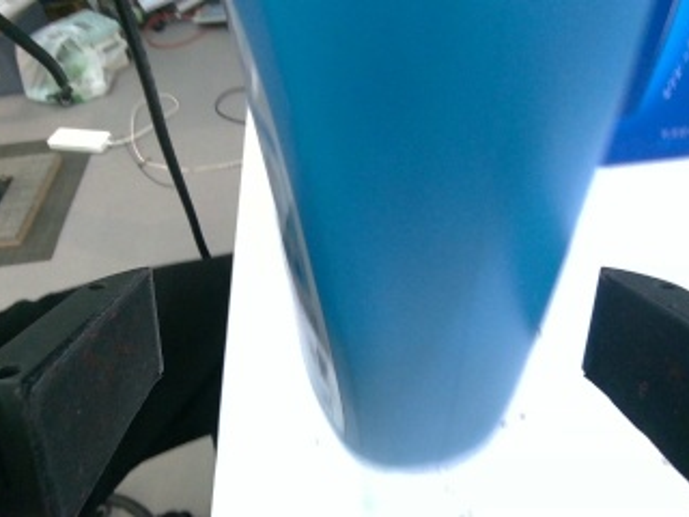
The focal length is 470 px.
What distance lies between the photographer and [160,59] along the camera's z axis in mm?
2110

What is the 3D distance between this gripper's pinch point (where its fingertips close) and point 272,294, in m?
0.210

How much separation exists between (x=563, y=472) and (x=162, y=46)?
2468 mm

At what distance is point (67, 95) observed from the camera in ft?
6.248

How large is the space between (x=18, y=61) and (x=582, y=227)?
236.4cm

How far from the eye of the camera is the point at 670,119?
34.6cm

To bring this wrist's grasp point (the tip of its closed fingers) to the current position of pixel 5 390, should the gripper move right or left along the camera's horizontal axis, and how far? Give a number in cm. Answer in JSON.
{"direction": "left", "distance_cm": 4.6}

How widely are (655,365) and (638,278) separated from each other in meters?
0.017

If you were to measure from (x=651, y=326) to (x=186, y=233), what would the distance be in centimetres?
136.9

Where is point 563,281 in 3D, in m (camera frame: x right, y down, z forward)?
(0.141, 0.015, 0.307)

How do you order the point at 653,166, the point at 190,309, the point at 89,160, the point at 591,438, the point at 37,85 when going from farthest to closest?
the point at 37,85, the point at 89,160, the point at 190,309, the point at 653,166, the point at 591,438

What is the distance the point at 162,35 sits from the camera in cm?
228.6

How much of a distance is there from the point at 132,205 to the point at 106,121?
56.9cm

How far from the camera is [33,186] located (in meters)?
1.525

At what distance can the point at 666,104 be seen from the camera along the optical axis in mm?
336

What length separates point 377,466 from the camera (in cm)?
23.5

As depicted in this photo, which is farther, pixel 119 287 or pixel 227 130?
pixel 227 130

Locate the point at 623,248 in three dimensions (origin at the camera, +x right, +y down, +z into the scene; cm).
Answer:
(18.9, -0.7, 32.2)

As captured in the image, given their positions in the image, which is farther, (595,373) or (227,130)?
(227,130)

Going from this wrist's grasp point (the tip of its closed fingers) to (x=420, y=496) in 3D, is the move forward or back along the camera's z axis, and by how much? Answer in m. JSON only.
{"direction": "forward", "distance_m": 0.116}

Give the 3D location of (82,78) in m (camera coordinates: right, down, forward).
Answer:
(-1.106, -0.760, 1.926)

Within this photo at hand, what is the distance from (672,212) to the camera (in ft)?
1.120

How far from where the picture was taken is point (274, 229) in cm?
35.6

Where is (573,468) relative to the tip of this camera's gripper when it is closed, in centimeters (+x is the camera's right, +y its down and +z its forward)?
(10.8, 9.7, 12.0)

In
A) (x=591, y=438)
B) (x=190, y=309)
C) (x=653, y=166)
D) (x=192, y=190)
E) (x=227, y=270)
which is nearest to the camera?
(x=591, y=438)

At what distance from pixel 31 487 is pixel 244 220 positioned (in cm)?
31.5

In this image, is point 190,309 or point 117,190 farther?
point 117,190
